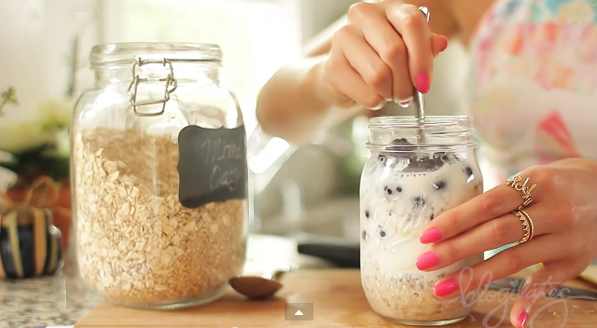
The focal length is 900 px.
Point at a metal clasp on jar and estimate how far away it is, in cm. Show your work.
Location: (138, 80)
Edge pixels: (138, 115), (164, 58)
Size in pixels = sqrt((164 - 138)^2 + (115 - 58)^2) = 63 px
True size ≈ 4.4 cm
Depth = focal length * true size / size in pixels = 900 * 4.4 / 63 = 62.9 cm
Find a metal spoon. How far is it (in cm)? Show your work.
Location: (421, 96)
Edge pixels: (418, 143), (424, 6)
Size in pixels = sqrt((424 - 418)^2 + (143 - 6)^2) = 137 px
True size ≈ 9.3 cm
Depth = focal length * true size / size in pixels = 900 * 9.3 / 137 = 61.1 cm
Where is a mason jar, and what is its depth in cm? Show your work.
Location: (159, 175)
Edge pixels: (155, 43), (162, 307)
Size in pixels = sqrt((162 - 155)^2 + (307 - 43)^2) = 264 px
True size ≈ 18.4 cm
Depth = focal length * true size / size in pixels = 900 * 18.4 / 264 = 62.7 cm
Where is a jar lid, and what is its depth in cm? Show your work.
Location: (153, 52)
Edge pixels: (90, 54), (221, 51)
Size in pixels = sqrt((221 - 90)^2 + (54 - 51)^2) = 131 px
True size ≈ 9.4 cm
Depth = focal length * true size / size in pixels = 900 * 9.4 / 131 = 64.6 cm
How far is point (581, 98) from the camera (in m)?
0.789
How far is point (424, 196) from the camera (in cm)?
57.0
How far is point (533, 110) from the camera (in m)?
0.822
